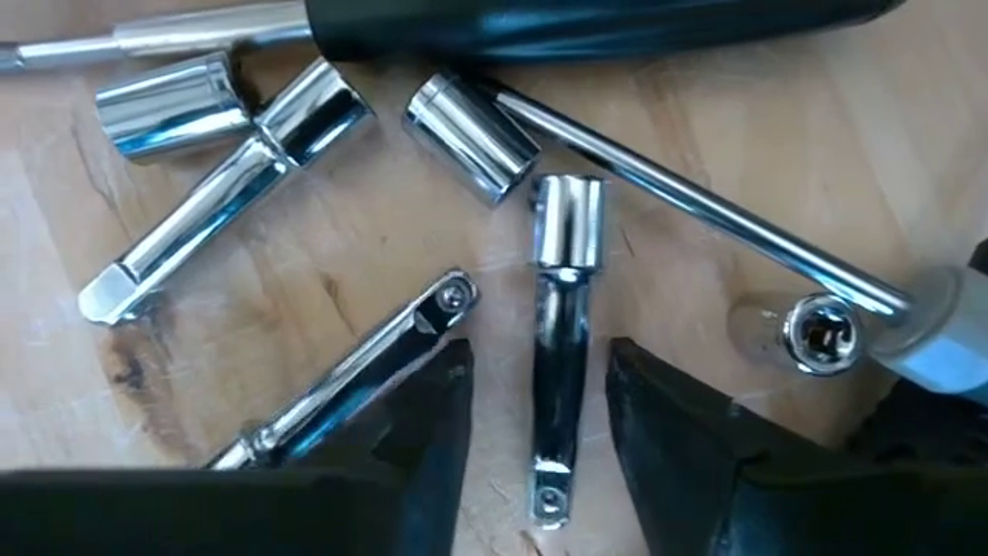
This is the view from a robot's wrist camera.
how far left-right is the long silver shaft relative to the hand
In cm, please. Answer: Right: 3.2 cm.
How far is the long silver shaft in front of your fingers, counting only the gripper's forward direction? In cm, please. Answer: 0.6 cm.
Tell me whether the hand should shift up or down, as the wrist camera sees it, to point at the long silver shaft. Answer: Up.
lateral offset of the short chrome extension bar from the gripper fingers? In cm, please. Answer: Right: 0.4 cm.
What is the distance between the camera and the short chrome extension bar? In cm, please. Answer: 10.2 cm.
